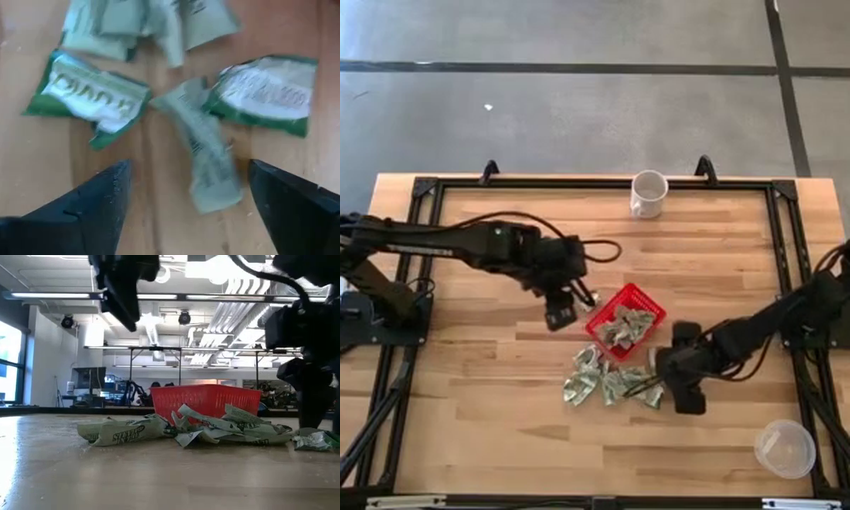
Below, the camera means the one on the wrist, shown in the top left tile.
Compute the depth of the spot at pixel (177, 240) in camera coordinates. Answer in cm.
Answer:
11.3 centimetres
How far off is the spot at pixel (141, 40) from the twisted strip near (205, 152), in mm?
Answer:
61 millimetres
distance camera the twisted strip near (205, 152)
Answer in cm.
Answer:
10.6 centimetres
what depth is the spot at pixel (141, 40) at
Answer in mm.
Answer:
111 millimetres
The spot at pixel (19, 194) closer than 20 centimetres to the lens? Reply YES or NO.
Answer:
YES
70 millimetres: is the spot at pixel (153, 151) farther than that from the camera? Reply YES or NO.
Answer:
YES
